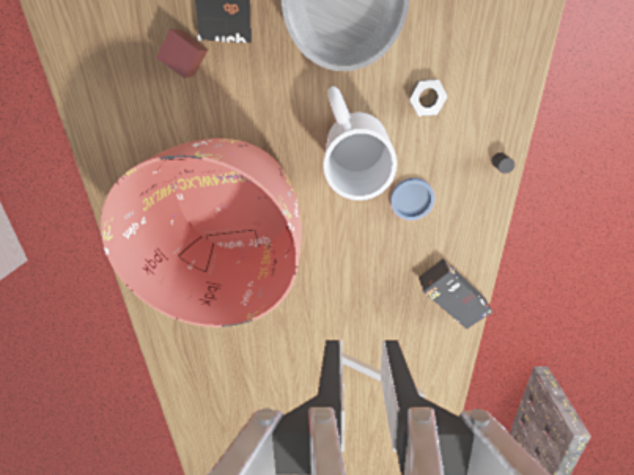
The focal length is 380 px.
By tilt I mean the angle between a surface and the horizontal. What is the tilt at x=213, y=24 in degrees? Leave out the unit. 18
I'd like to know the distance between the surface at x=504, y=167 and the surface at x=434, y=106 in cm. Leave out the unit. 10.3
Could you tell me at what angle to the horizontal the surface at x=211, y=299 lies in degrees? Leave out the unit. 86
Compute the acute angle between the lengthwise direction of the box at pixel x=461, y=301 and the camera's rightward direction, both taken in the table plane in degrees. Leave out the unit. 42
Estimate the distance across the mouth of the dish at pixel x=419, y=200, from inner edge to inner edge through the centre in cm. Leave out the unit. 4.3
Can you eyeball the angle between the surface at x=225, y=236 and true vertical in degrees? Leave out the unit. 89
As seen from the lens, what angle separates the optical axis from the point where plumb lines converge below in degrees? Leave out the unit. 28
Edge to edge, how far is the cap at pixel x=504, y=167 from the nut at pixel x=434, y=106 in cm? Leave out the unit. 8.8
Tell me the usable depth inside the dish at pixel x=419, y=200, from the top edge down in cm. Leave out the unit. 0.7
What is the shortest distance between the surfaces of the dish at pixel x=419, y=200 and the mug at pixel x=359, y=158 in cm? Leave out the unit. 3.5
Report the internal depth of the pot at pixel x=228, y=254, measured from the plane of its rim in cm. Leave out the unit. 12.8
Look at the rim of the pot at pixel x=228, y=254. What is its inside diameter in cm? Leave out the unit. 17.8
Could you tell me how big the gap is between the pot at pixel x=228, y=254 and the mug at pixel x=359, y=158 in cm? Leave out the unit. 3.9
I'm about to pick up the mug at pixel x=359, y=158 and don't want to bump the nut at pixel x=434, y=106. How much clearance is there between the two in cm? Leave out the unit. 3.7
